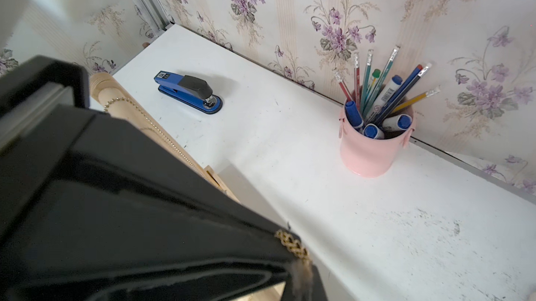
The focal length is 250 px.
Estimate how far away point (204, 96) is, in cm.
47.2
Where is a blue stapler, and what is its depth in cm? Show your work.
Pixel: (185, 88)
Endpoints: (157, 74), (222, 105)
Apparent span = √((222 - 157)² + (105 - 74)²) = 72 px
Physical span ≈ 14.9 cm
Distance = focal length · physical span / apparent span = 250 · 14.9 / 72 = 51.7 cm
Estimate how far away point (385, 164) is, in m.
0.386
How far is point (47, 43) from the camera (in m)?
0.531
